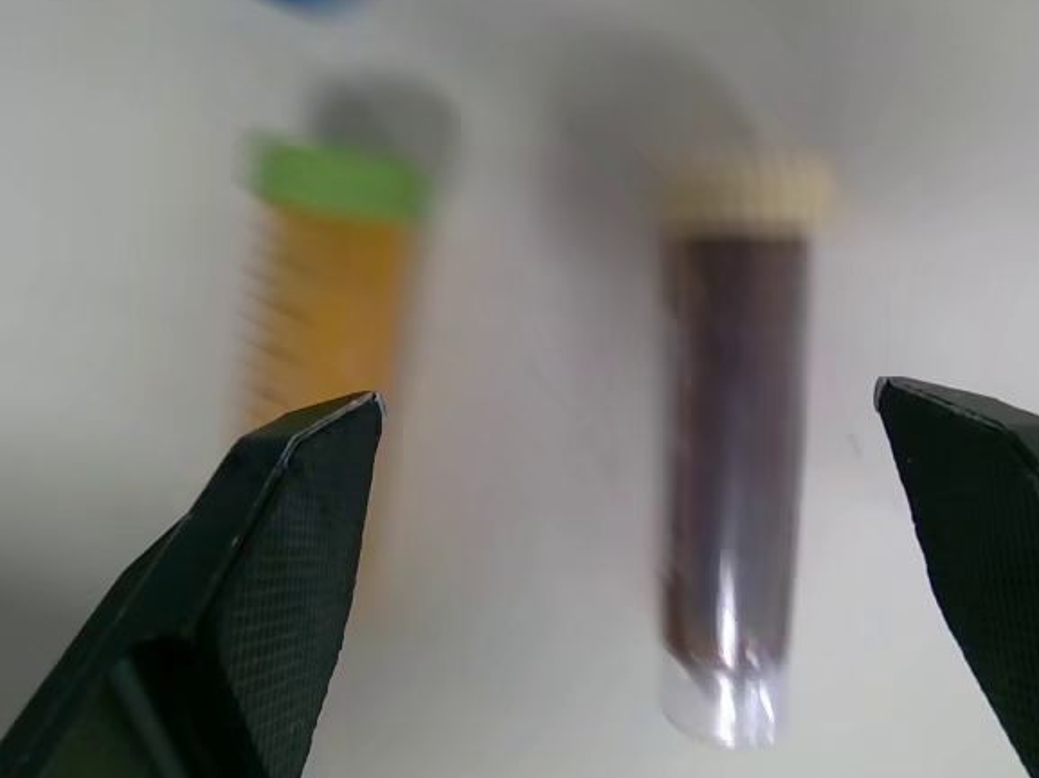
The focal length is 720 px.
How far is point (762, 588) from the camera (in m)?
0.146
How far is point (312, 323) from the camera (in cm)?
14.5
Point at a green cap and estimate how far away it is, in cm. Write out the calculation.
Pixel: (321, 180)
Edge pixels: (256, 169), (425, 197)
Span in the image = √((425 − 256)² + (197 − 169)²) = 171 px
Real span ≈ 3.3 cm
Distance = focal length × real span / span in the image = 720 × 3.3 / 171 = 13.9 cm
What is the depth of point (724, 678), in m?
0.148
